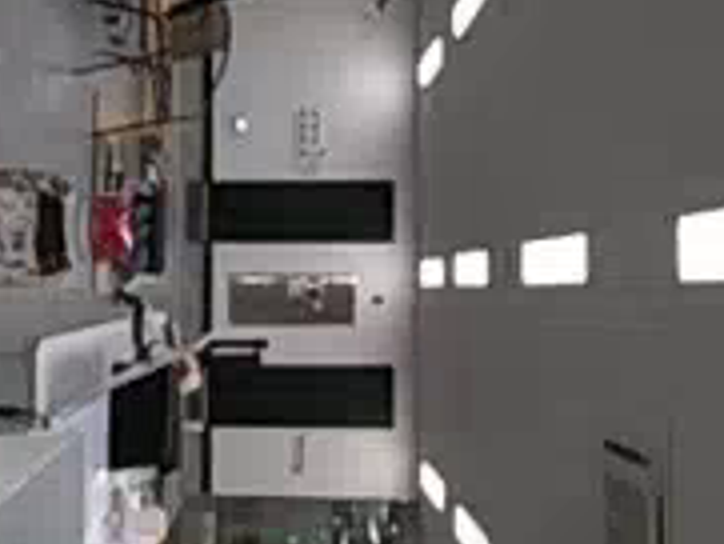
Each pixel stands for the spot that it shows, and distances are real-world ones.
> Please compute the straight-line distance between point (566, 18) and point (626, 22).
Roughly 0.94 metres in a straight line.
> Along the viewing direction, how far away is point (566, 18)?
5.43 metres.
> Please tell me the depth of point (662, 302) as seen from the camera.
Approximately 4.12 metres.
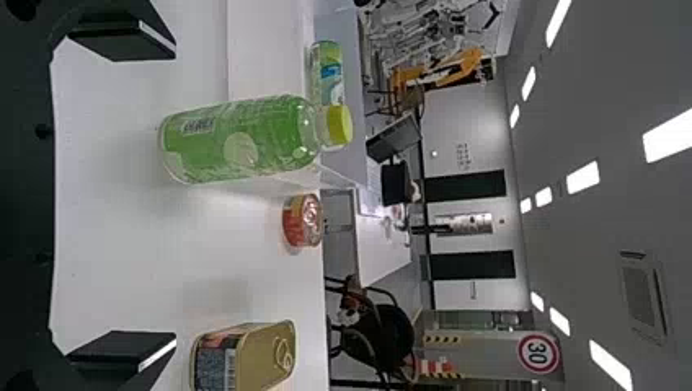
> Please compute the straight-line distance between the bottle at (325, 72) and point (87, 85).
Roughly 0.41 metres in a straight line.
> Along the viewing direction, how far away is the bottle at (325, 72)?
0.60 metres.
> Please tell me the depth of point (586, 134) as seen from the camera.
Approximately 4.60 metres.
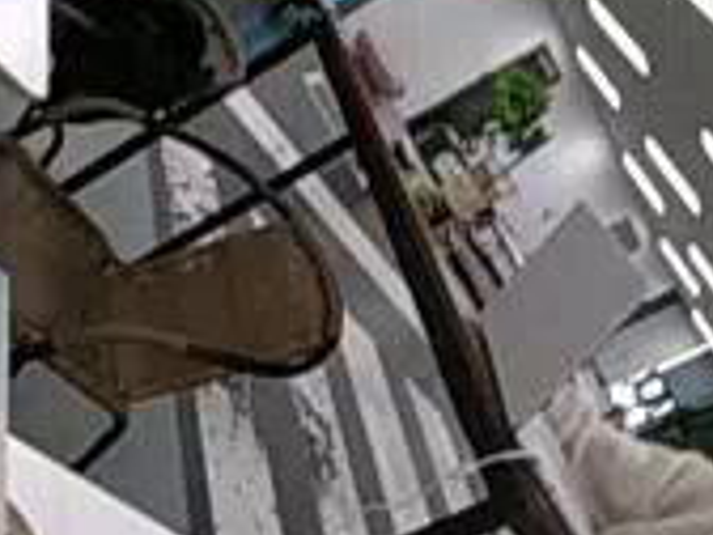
> Please compute the straight-line distance between point (65, 31) and point (31, 78).
Roughly 0.59 metres in a straight line.
> Along the viewing direction, how far away is point (180, 44)?
1.63 metres.
> Please tell me the depth of point (31, 78) as seen from the camera.
Approximately 1.03 metres.
